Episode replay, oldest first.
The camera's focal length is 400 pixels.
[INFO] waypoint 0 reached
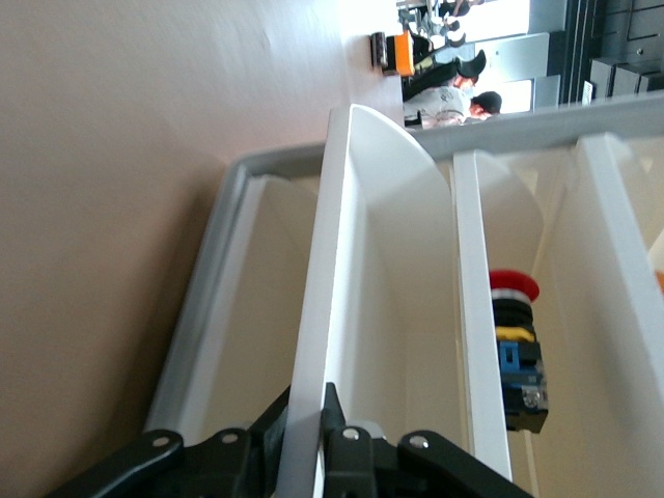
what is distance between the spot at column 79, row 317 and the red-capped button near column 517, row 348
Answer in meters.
I'd say 0.189m.
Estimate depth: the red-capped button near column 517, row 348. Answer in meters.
About 0.188m from the camera.
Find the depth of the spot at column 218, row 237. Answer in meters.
Approximately 0.238m.
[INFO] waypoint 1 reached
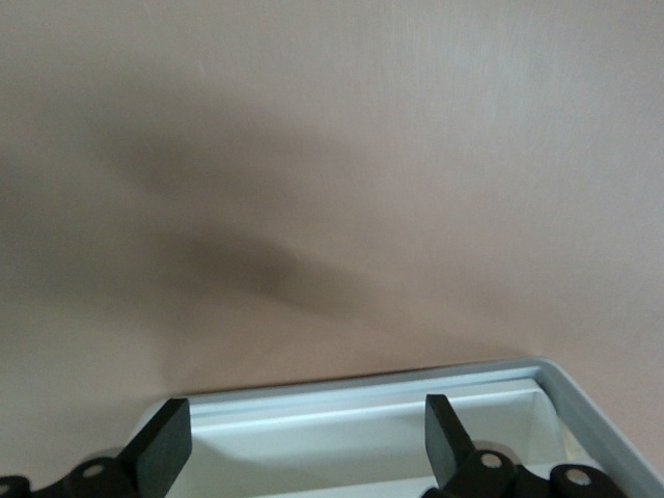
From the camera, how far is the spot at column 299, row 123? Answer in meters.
I'd say 0.217m.
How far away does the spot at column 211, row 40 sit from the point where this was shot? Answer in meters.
Close to 0.201m.
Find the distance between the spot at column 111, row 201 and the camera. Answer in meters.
0.231m from the camera.
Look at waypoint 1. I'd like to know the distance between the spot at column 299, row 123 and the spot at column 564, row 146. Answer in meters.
Roughly 0.148m.
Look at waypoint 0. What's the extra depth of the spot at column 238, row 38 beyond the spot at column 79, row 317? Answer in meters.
Estimated 0.128m.
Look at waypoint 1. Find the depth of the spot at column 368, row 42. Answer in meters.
Close to 0.203m.
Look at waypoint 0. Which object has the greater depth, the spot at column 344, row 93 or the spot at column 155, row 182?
The spot at column 344, row 93, by depth.
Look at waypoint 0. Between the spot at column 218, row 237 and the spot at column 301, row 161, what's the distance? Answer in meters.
About 0.070m apart.
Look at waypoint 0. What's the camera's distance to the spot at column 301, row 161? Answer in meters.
Depth: 0.251m.
